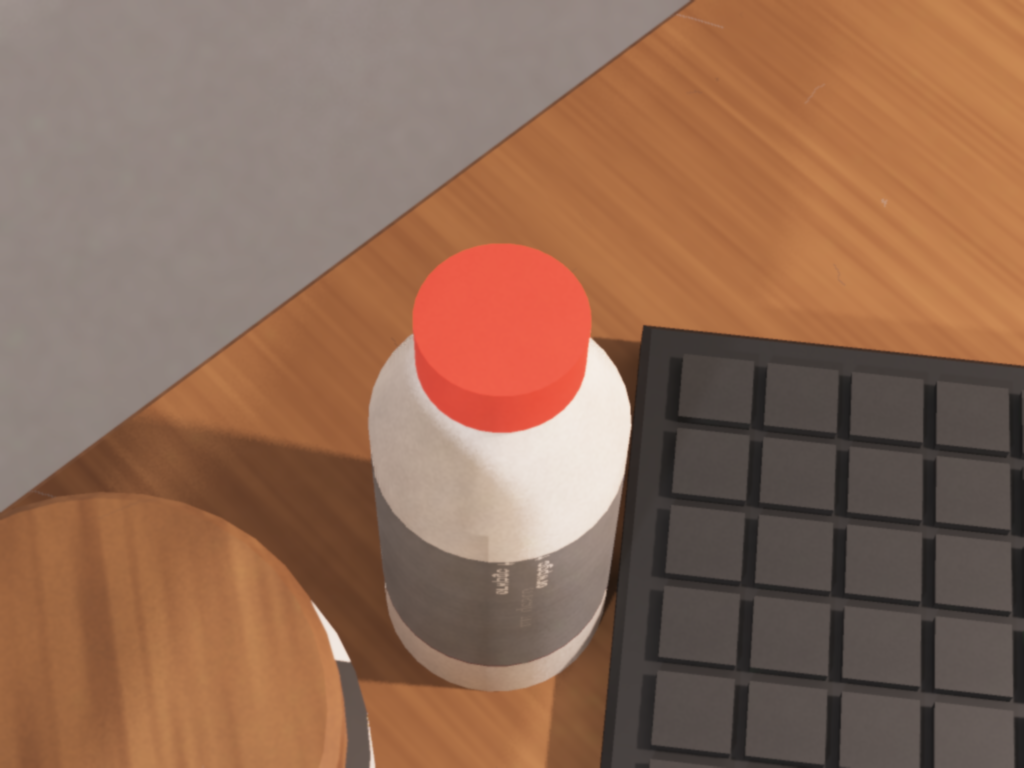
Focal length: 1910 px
Range to the bottle at (498,470) in millimeters? Format: JSON
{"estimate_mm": 331}
Judge whether the surface at (776,497) lies more than 200 millimetres away from the camera. Format: JSON
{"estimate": true}
Who's closer to the camera, the surface at (133,636) or the surface at (756,626)? Format: JSON
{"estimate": "surface at (133,636)"}
i need the depth for the surface at (693,114)
In millimeters, please. Format: JSON
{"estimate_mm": 485}
